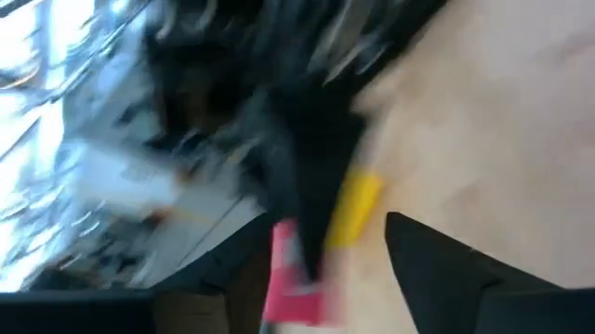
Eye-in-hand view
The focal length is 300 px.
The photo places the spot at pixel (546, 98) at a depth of 26cm.
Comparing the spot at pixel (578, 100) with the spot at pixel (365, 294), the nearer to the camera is the spot at pixel (578, 100).
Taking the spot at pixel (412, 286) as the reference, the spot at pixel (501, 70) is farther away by 22cm.
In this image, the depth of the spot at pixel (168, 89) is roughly 15cm.
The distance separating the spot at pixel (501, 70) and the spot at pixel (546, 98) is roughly 6cm.
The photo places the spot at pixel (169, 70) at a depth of 15cm.
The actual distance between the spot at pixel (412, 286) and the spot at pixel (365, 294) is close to 28cm.
